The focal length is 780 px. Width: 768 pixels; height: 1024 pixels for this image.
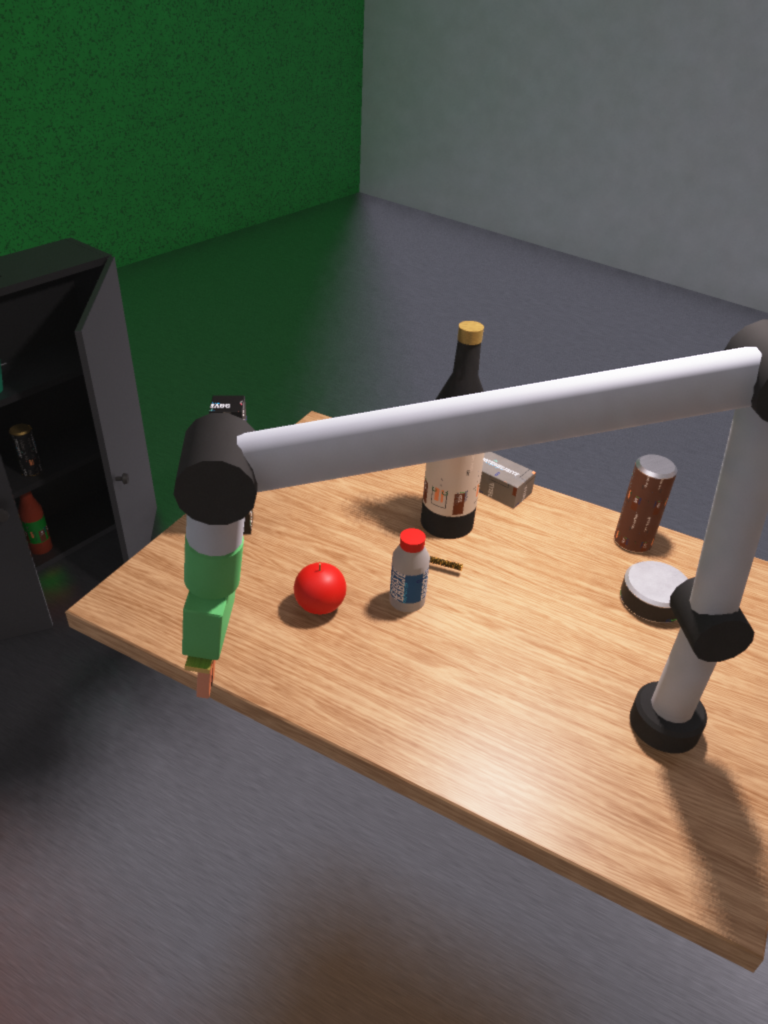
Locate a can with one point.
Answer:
(651,590)

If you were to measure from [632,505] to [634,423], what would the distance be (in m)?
0.499

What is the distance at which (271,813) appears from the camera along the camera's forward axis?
163.8 centimetres

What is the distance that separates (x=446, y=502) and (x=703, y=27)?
3455mm

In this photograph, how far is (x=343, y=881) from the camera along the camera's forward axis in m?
1.532

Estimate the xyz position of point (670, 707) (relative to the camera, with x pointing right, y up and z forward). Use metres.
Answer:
(0.296, -0.202, 0.810)

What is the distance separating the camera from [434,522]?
108.2cm

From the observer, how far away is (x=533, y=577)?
3.407 feet

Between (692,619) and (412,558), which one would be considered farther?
(412,558)

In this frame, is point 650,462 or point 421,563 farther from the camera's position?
point 650,462

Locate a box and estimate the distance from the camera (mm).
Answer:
(505, 480), 1140 mm

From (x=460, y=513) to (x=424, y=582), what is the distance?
0.148m

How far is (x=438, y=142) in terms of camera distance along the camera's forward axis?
452.9cm

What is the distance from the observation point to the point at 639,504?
1.037 m

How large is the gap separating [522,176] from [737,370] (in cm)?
415.1

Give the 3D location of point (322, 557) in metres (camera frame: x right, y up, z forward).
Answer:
(-0.082, -0.061, 1.050)

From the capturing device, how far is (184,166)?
12.945ft

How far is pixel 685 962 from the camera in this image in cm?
144.4
